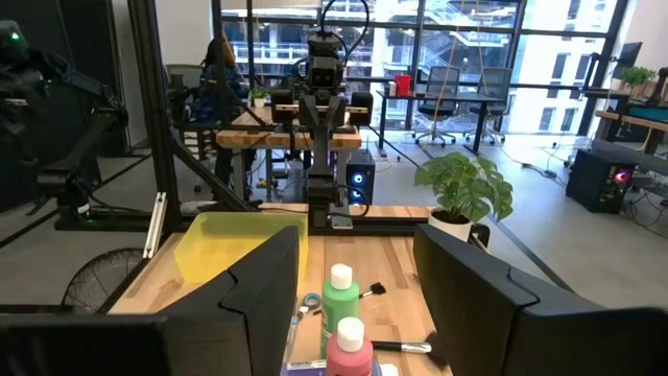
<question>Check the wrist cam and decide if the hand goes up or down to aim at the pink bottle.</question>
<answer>down</answer>
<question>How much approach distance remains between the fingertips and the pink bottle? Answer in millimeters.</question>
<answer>170 mm</answer>
